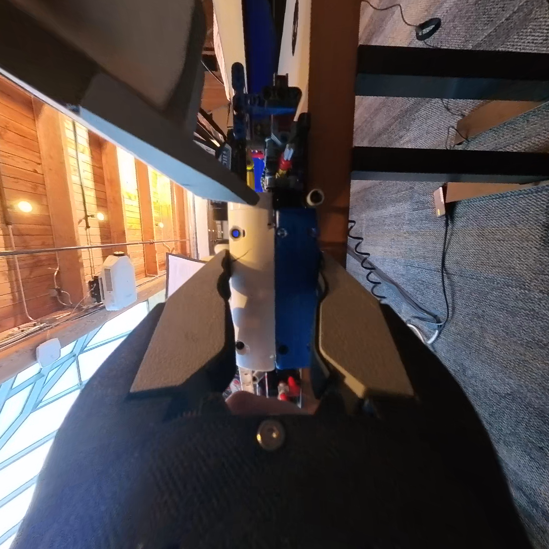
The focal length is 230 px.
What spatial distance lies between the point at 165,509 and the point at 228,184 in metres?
0.095

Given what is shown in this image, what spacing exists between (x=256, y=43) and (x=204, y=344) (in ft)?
1.446

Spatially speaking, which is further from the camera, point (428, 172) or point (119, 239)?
point (119, 239)

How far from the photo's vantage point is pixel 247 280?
0.123 meters

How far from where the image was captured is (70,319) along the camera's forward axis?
2.843 metres

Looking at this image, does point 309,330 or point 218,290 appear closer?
point 218,290

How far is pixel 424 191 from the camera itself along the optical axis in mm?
980

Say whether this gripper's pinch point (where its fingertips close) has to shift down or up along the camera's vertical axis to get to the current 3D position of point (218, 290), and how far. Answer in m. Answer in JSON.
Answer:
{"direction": "down", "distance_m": 0.022}

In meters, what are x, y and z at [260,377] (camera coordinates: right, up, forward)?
(-0.010, -0.074, 0.164)

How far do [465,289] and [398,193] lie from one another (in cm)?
58.3

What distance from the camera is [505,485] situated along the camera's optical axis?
0.150ft

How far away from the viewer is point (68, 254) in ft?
10.484

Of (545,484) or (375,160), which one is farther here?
(545,484)

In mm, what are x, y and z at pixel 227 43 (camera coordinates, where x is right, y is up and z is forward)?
(-63, 308, 307)

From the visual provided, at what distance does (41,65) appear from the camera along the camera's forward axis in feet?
0.203

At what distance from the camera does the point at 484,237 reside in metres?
0.724

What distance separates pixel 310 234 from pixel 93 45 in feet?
0.332

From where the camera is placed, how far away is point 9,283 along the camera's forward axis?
2578 millimetres

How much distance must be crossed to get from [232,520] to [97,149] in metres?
5.549

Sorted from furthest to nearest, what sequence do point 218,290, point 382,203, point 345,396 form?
1. point 382,203
2. point 218,290
3. point 345,396

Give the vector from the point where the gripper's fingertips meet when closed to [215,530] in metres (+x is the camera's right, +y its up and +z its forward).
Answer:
(-0.010, -0.057, -0.114)

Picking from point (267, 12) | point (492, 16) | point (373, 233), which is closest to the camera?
point (267, 12)

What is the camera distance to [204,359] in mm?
69

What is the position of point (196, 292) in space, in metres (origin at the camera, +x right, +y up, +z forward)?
(-0.033, -0.008, 0.097)

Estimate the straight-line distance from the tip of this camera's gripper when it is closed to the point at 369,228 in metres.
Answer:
1.454

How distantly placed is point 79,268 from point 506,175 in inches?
167.55

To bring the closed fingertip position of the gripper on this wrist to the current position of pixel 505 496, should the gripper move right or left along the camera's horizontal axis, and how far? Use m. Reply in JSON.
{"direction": "right", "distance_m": 0.045}
